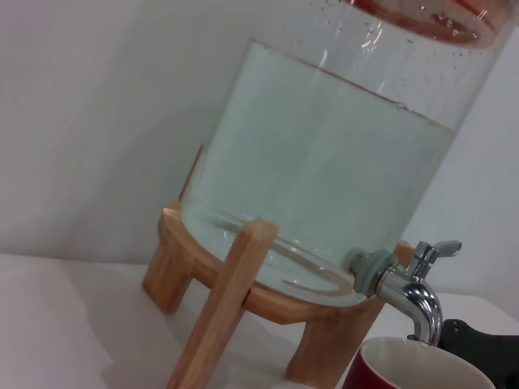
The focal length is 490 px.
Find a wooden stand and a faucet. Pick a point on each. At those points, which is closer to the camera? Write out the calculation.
Wooden stand: at (336, 330), depth ≈ 37.9 cm
Faucet: at (399, 285), depth ≈ 29.2 cm
Comparison: 29.2 < 37.9
Closer: faucet
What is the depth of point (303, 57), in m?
0.275
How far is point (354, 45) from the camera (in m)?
0.268
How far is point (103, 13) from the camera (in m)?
0.371
